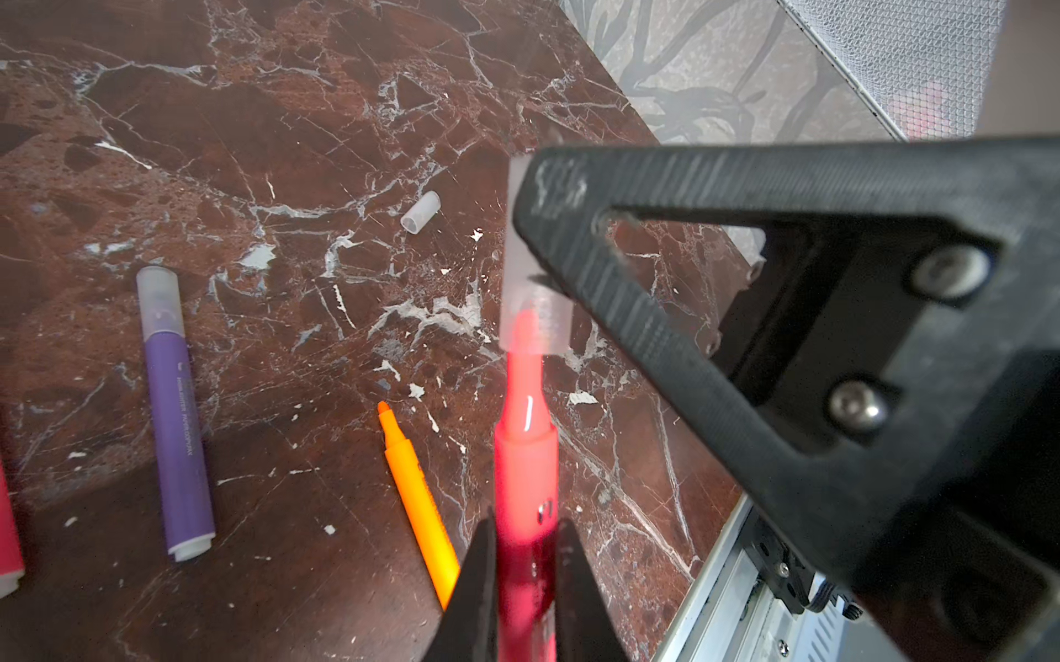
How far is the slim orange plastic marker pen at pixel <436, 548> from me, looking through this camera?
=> about 19.9 cm
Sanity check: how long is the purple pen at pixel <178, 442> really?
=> about 13.6 cm
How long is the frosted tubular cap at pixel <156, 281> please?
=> about 3.5 cm
